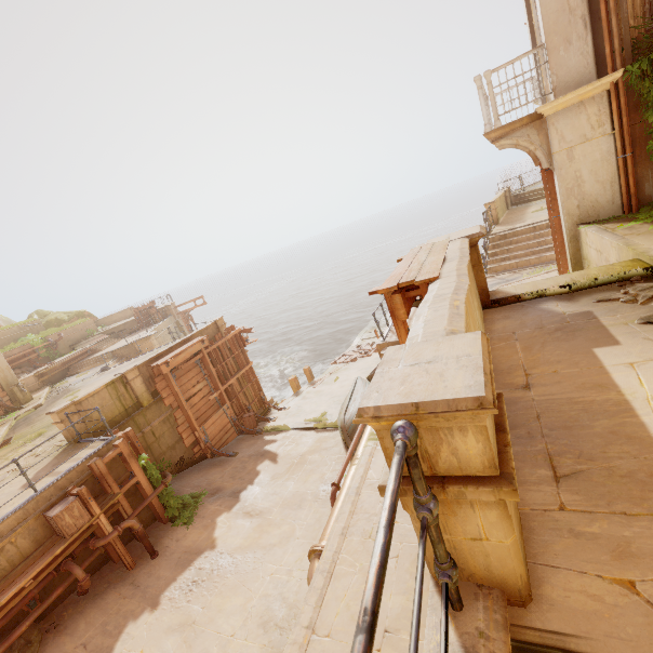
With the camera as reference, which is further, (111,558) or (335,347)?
(335,347)

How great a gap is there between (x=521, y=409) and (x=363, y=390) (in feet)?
37.1

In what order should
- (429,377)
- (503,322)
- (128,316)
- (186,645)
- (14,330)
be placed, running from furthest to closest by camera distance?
(128,316) > (14,330) > (186,645) > (503,322) > (429,377)

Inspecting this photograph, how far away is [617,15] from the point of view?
19.4 feet

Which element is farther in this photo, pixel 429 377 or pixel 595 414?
pixel 595 414

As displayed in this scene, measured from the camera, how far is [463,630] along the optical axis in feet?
4.93

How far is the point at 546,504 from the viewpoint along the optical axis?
6.73 feet

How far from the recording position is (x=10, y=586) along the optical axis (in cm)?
687

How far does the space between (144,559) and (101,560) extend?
102 cm

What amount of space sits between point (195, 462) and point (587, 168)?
14956 millimetres

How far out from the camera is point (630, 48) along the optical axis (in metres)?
6.09

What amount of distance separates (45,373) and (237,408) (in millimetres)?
16179

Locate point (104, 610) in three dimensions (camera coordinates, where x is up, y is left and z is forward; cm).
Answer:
(-647, 507, 777)

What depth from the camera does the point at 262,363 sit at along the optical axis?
119ft

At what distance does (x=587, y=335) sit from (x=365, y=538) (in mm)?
5031

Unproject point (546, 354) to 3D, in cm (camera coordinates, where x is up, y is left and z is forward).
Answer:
(-28, -222, 354)

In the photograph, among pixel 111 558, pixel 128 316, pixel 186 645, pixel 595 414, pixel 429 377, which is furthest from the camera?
pixel 128 316

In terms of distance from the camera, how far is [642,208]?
21.5ft

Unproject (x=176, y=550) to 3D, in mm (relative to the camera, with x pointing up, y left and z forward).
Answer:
(-6020, 4023, 9184)

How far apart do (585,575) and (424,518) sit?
3.22 feet

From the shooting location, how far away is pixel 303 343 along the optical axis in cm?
3998

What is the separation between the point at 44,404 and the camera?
1778cm

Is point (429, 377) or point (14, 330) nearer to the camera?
point (429, 377)
